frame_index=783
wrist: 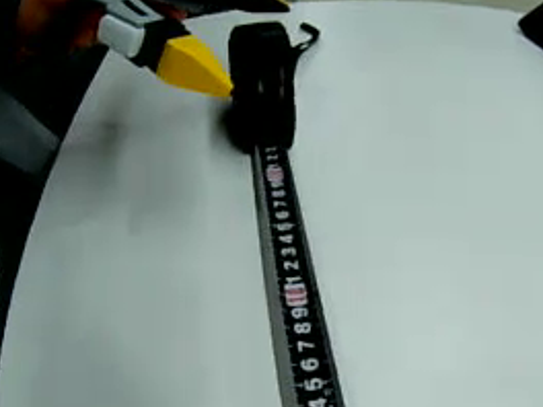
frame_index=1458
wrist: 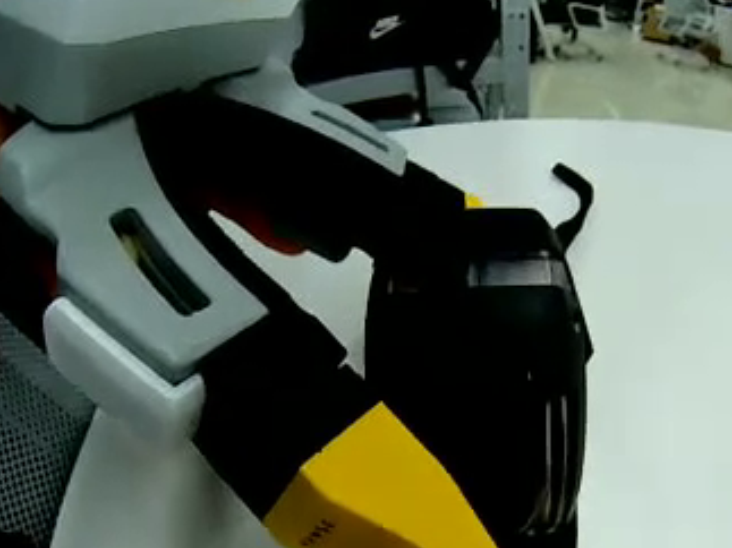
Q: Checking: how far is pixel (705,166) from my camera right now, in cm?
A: The camera is 28.2 centimeters from pixel (705,166).
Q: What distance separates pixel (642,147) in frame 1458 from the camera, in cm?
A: Around 31.5 centimeters.
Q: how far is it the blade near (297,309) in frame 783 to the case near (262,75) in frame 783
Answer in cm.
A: I get 17.4 centimeters.
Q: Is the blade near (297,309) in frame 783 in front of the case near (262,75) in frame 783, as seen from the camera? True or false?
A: true
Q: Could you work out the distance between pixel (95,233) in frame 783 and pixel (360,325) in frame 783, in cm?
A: Approximately 18.9 centimeters.
